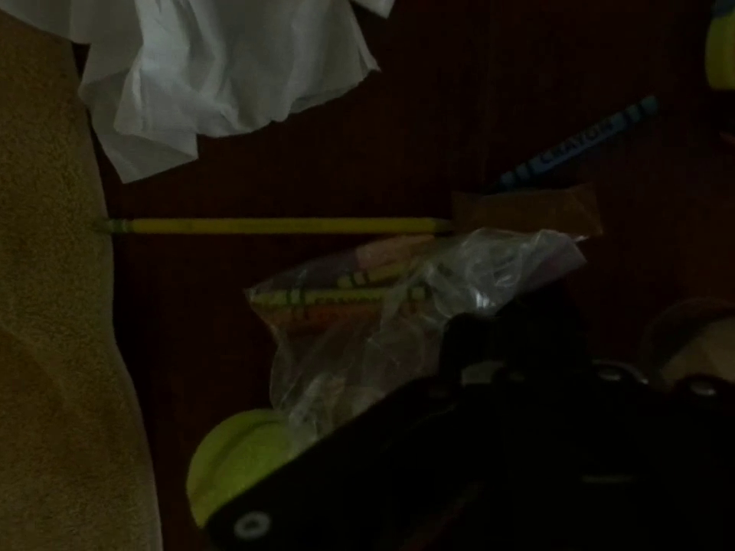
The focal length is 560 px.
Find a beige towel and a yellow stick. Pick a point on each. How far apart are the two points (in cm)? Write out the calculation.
Beige towel: at (23, 322), depth ~ 26.4 cm
Yellow stick: at (276, 226), depth ~ 26.9 cm
Difference in the image plane ~ 12.6 cm
Depth difference = 26.9 - 26.4 = 0.5 cm
Total distance = sqrt(difference in the image plane**2 + depth difference**2) = sqrt(12.6**2 + 0.5**2) = 12.6 cm
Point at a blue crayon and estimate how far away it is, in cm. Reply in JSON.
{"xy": [579, 141], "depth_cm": 24.6}
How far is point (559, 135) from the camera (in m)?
0.249
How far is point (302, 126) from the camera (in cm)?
25.4
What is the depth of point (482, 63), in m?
0.241
